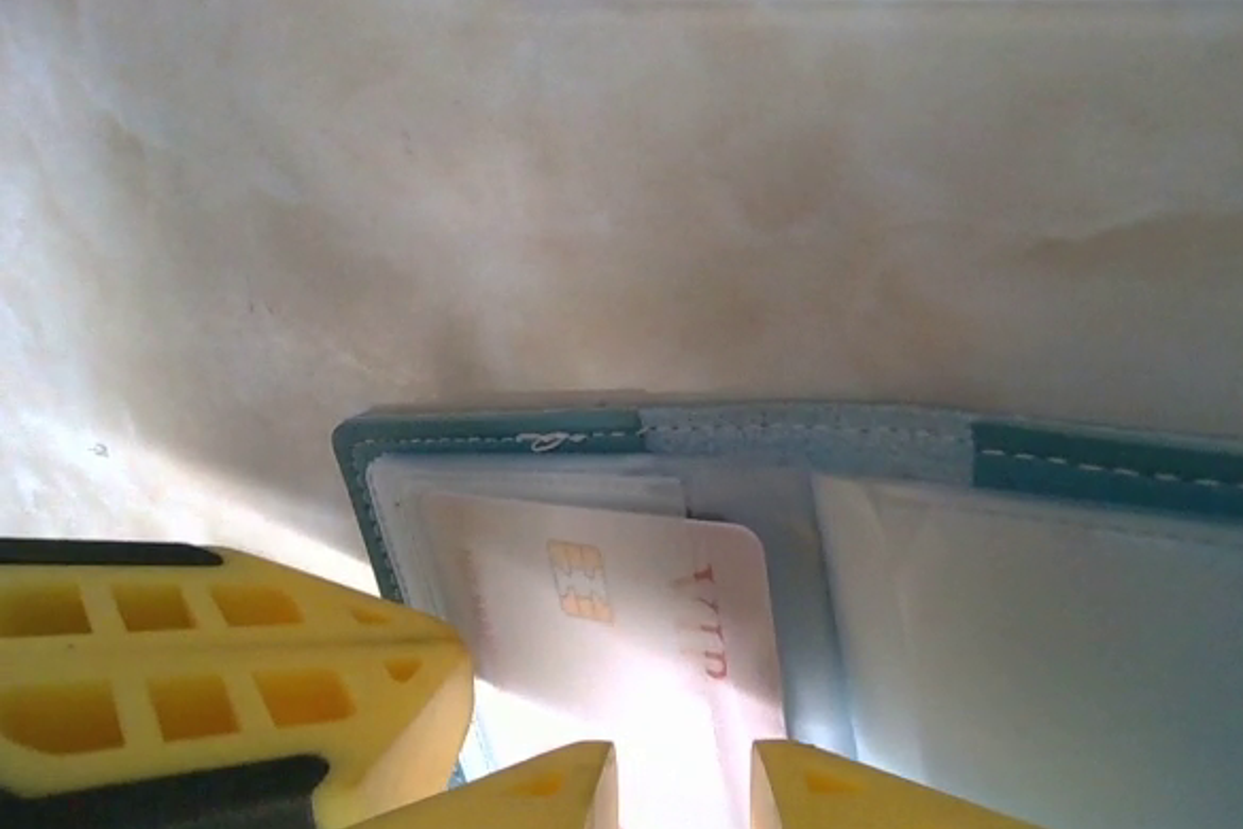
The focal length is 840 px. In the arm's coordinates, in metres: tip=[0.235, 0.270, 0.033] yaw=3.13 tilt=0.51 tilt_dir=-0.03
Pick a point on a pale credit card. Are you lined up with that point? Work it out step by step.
Pale credit card: at (621, 626)
Spot straight below the gripper: (749, 691)
Offset right in the picture ≈ -0.019 m
Offset up in the picture ≈ 0.005 m
Picture right, in the arm's axes = (cos(yaw), sin(yaw)) = (cos(3.13), sin(3.13)) = (-1.000, 0.012)
Picture up, in the arm's axes = (-sin(yaw), cos(yaw)) = (-0.012, -1.000)
Move = offset right × picture right + offset up × picture up = -0.019 × (-1.000, 0.012) + 0.005 × (-0.012, -1.000) = (0.019, -0.005) m
Target = tip + move = (0.235, 0.270) + (0.019, -0.005) = (0.254, 0.265) m
Distance to move = √(0.019² + (-0.005)²) = 0.01965 m
Lined up (within 0.02 m)? 0.01965 < 0.02, so yes
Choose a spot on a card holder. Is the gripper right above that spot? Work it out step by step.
Card holder: at (1088, 630)
Spot straight below the gripper: (749, 691)
Offset right in the picture ≈ 0.036 m
Offset up in the picture ≈ 0.017 m
Picture right, in the arm's axes = (cos(yaw), sin(yaw)) = (cos(3.13), sin(3.13)) = (-1.000, 0.012)
Picture up, in the arm's axes = (-sin(yaw), cos(yaw)) = (-0.012, -1.000)
Move = offset right × picture right + offset up × picture up = 0.036 × (-1.000, 0.012) + 0.017 × (-0.012, -1.000) = (-0.036, -0.017) m
Target = tip + move = (0.235, 0.270) + (-0.036, -0.017) = (0.199, 0.253) m
Distance to move = √((-0.036)² + (-0.017)²) = 0.040 m
Lined up (within 0.02 m)? 0.040 ≥ 0.02, so no
